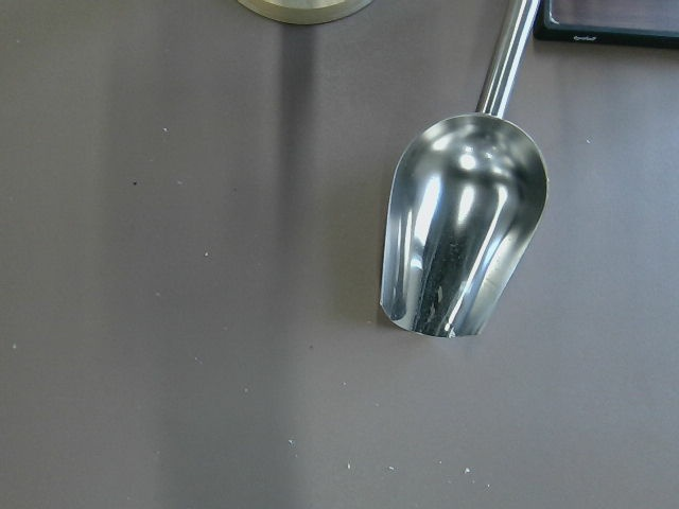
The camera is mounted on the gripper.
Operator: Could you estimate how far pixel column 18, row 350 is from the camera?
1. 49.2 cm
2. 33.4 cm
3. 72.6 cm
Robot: 2
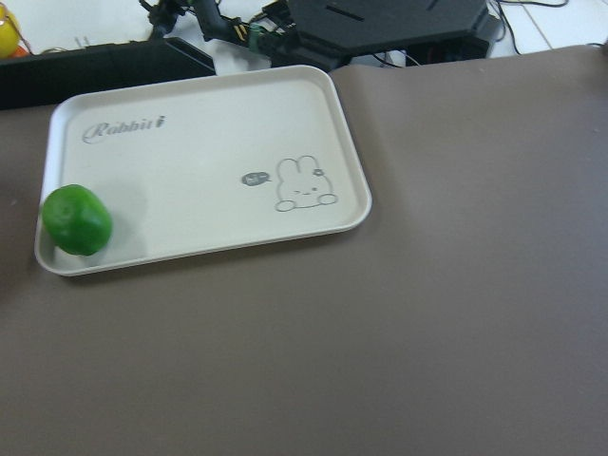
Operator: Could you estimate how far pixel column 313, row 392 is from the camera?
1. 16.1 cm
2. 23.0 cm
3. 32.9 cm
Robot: 3
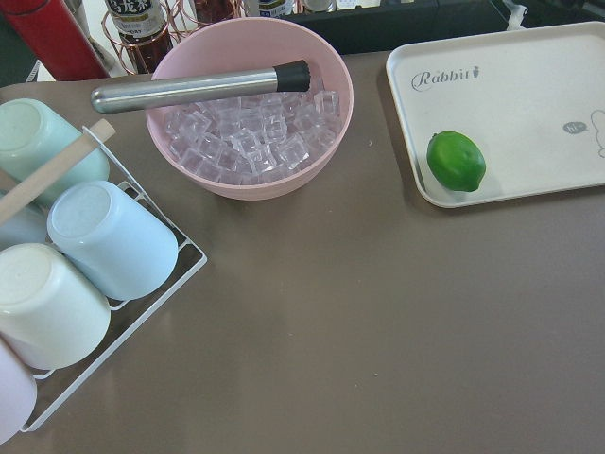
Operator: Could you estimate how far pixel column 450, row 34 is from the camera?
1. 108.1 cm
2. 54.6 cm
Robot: 2
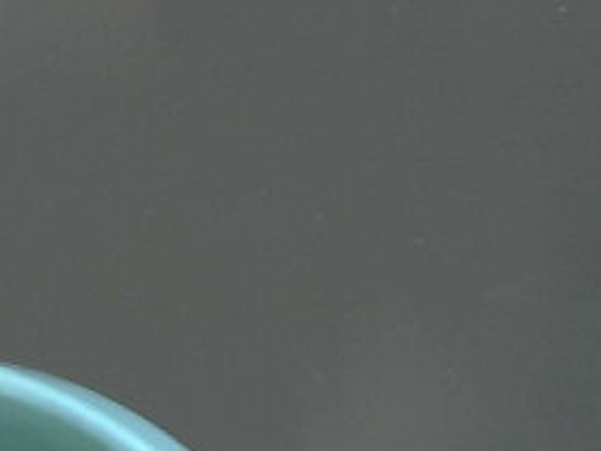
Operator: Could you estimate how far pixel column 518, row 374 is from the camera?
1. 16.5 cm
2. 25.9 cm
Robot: 2
